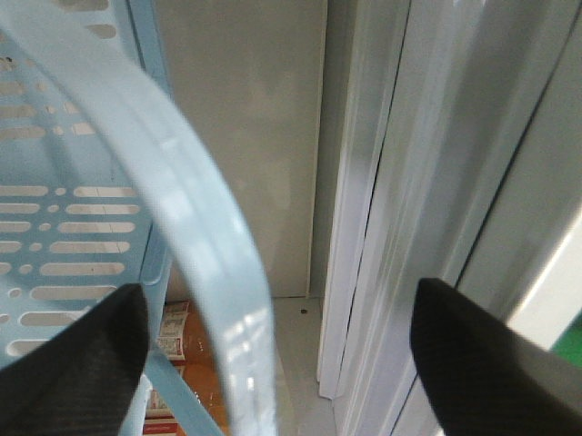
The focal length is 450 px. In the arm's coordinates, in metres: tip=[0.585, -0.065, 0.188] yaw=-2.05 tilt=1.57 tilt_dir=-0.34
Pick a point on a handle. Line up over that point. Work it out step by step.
Handle: pixel (178, 182)
Going straight down, the gripper lands at: (279, 312)
Offset right in the picture ≈ -0.043 m
Offset up in the picture ≈ -0.035 m, ignoring height (the point only appears above the landing spot because of the viewpoint)
Picture right, in the arm's axes = (cos(yaw), sin(yaw)) = (cos(-2.05), sin(-2.05)) = (-0.461, -0.887)
Picture up, in the arm's axes = (-sin(yaw), cos(yaw)) = (0.887, -0.461)
Move = offset right × picture right + offset up × picture up = -0.043 × (-0.461, -0.887) + (-0.035) × (0.887, -0.461) = (-0.011, 0.054) m
New position = tip + move = (0.585, -0.065) + (-0.011, 0.054) = (0.574, -0.011) m
Distance to move = √((-0.011)² + 0.054²) = 0.055 m
Lined up to begin with (within 0.02 m)? 0.055 ≥ 0.02, so no
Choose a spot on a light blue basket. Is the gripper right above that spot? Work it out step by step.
Light blue basket: pixel (110, 181)
Going straight down, the gripper lands at: (279, 312)
Offset right in the picture ≈ 0.007 m, ignoring height (the point only appears left of the landing spot because of the viewpoint)
Offset up in the picture ≈ 0.219 m
Picture right, in the arm's axes = (cos(yaw), sin(yaw)) = (cos(-2.05), sin(-2.05)) = (-0.461, -0.887)
Picture up, in the arm's axes = (-sin(yaw), cos(yaw)) = (0.887, -0.461)
Move = offset right × picture right + offset up × picture up = 0.007 × (-0.461, -0.887) + 0.219 × (0.887, -0.461) = (0.191, -0.107) m
New position = tip + move = (0.585, -0.065) + (0.191, -0.107) = (0.776, -0.172) m
Distance to move = √(0.191² + (-0.107)²) = 0.219 m
Lined up (within 0.02 m)? 0.219 ≥ 0.02, so no
